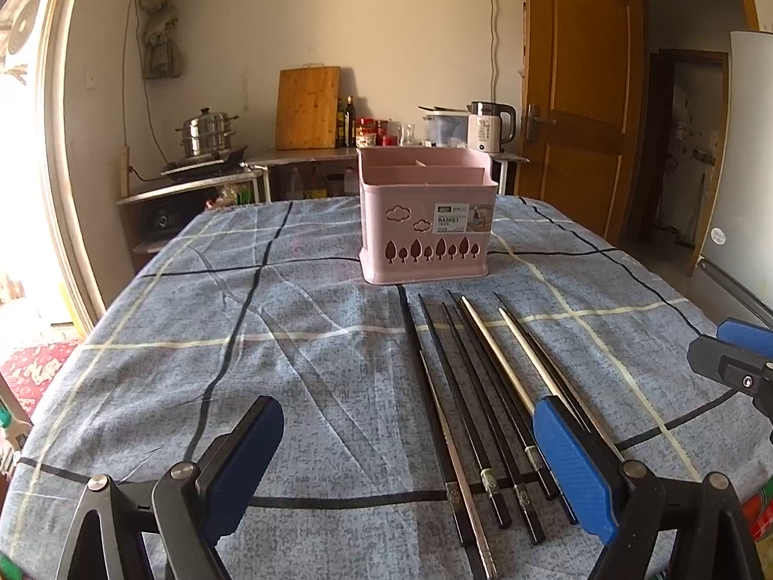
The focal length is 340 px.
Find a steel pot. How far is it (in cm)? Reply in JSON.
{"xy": [207, 134], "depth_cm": 114.2}
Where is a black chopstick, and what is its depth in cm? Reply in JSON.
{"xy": [506, 457], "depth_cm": 18.7}
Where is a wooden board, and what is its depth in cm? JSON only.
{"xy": [308, 92], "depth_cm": 137.1}
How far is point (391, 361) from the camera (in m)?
0.262
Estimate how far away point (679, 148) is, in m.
2.373
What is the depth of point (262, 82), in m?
1.330
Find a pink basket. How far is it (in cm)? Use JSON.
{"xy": [427, 201], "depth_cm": 33.6}
